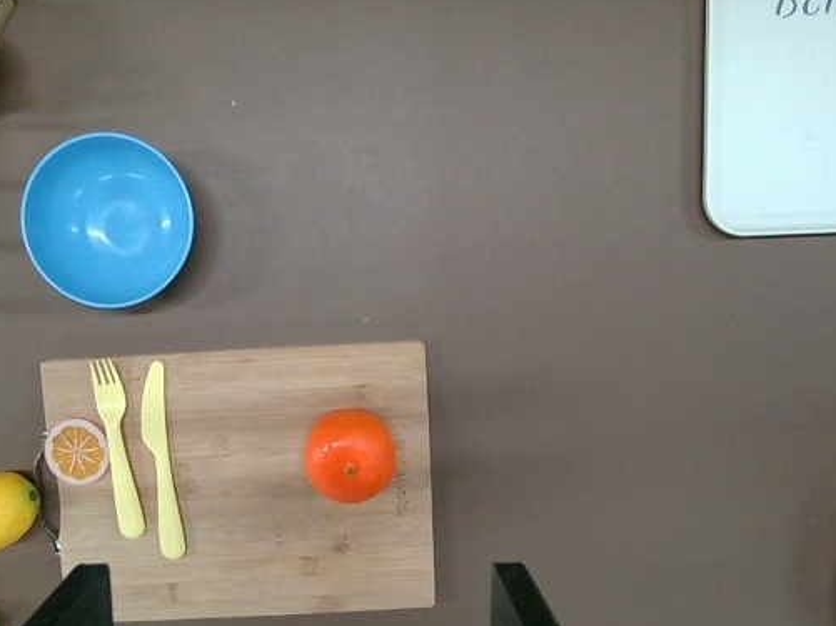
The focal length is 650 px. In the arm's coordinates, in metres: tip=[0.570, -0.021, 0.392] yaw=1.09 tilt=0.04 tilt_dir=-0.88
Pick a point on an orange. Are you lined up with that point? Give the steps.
Orange: at (351, 461)
Going straight down, the gripper lands at: (339, 349)
Offset right in the image ≈ 0.008 m
Offset up in the image ≈ -0.078 m
Image right, in the arm's axes = (cos(yaw), sin(yaw)) = (cos(1.09), sin(1.09)) = (0.462, 0.887)
Image up, in the arm's axes = (-sin(yaw), cos(yaw)) = (-0.887, 0.462)
Move = offset right · image right + offset up · image up = 0.008 · (0.462, 0.887) + (-0.078) · (-0.887, 0.462) = (0.073, -0.029) m
New position = tip + move = (0.570, -0.021) + (0.073, -0.029) = (0.643, -0.050) m
Length of the move = √(0.073² + (-0.029)²) = 0.079 m
Lined up (within 0.02 m)? 0.079 ≥ 0.02, so no
